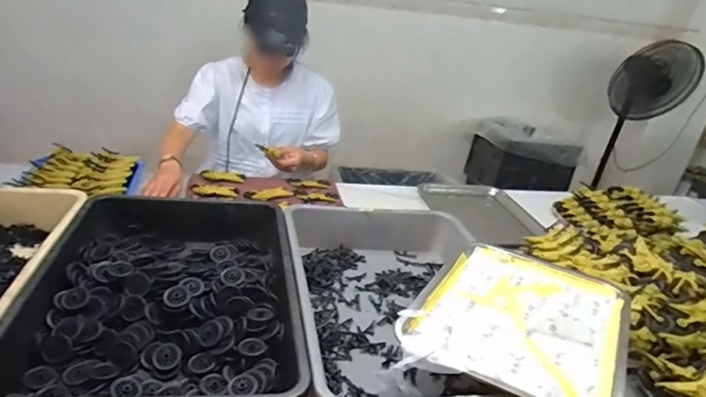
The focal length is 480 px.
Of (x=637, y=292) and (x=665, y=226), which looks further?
(x=665, y=226)

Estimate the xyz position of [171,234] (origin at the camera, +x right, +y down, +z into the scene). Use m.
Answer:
(-0.361, 0.071, 0.922)

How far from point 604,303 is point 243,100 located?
107.2 cm

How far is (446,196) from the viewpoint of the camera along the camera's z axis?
139.2 cm

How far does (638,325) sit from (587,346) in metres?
0.230

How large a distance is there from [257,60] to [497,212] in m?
0.814

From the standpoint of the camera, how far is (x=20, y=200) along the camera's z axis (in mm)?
849

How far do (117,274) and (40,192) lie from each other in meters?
0.319

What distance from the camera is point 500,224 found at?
1362mm

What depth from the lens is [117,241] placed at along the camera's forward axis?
2.845 feet

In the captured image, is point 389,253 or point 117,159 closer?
point 389,253

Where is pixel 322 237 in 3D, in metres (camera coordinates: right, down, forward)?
(-0.063, 0.080, 0.974)

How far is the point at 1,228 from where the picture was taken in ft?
2.773

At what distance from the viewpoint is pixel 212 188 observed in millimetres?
1150

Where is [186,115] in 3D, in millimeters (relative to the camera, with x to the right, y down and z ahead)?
(-467, -230, 1314)

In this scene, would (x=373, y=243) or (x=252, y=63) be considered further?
(x=252, y=63)

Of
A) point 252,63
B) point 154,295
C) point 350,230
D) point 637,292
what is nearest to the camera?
point 154,295

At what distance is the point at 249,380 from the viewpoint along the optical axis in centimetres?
58.8

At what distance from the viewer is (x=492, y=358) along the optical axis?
600 millimetres

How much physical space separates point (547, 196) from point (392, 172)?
0.587 m

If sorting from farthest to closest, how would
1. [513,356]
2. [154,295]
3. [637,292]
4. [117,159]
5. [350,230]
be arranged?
[117,159]
[350,230]
[637,292]
[154,295]
[513,356]

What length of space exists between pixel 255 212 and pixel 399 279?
1.033 ft

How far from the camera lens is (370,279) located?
909 millimetres
